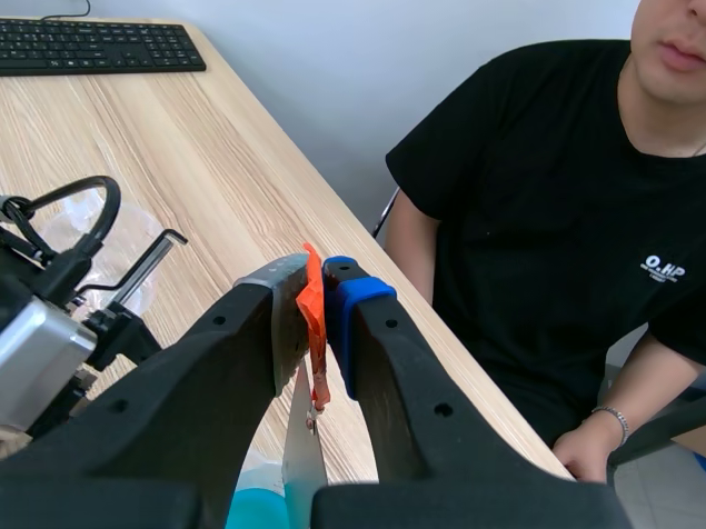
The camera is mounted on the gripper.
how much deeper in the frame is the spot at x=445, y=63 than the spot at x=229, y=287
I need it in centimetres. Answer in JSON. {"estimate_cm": 31.5}
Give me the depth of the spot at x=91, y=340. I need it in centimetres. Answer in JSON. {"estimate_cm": 18.5}
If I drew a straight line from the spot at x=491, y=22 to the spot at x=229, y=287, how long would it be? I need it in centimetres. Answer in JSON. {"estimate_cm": 62.9}
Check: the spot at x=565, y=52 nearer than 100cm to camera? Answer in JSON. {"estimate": true}
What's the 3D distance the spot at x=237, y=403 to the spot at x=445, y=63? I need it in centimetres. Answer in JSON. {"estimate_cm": 83.1}
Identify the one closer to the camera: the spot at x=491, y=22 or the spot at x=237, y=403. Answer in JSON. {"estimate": "spot at x=237, y=403"}
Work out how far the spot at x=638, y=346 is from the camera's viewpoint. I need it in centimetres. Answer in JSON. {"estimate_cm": 69.9}
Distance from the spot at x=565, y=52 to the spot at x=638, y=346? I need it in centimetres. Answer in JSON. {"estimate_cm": 47.7}
